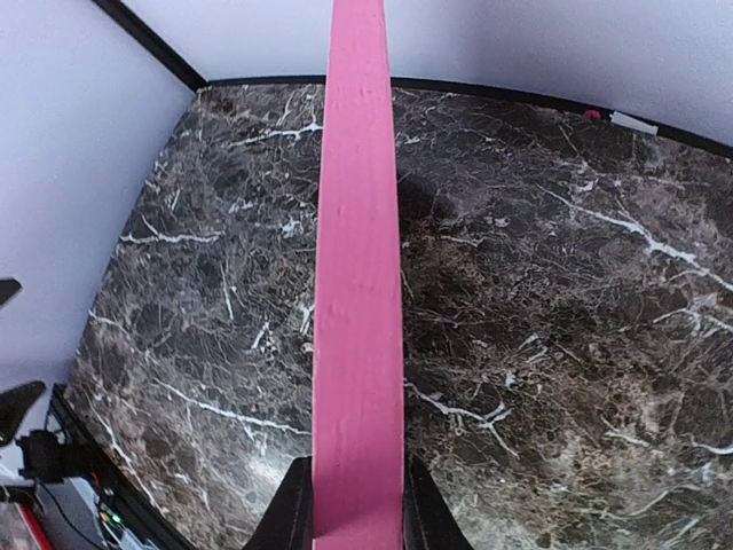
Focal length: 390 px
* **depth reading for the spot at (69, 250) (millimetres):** 622
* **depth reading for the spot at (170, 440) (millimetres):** 482
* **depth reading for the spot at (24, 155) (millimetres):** 493
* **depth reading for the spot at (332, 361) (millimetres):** 82
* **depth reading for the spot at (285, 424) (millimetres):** 424
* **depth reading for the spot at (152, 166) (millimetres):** 743
